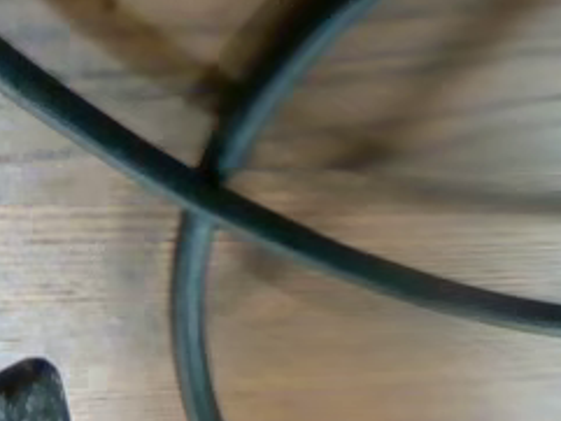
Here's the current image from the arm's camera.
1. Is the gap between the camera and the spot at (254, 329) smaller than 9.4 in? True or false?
true
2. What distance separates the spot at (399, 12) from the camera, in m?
Its depth is about 0.108 m.
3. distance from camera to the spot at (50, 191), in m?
0.135 m or so.
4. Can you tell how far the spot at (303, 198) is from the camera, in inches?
That's 5.3 in.
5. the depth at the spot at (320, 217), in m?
Roughly 0.137 m.
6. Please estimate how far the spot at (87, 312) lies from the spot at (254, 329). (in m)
Approximately 0.031 m.
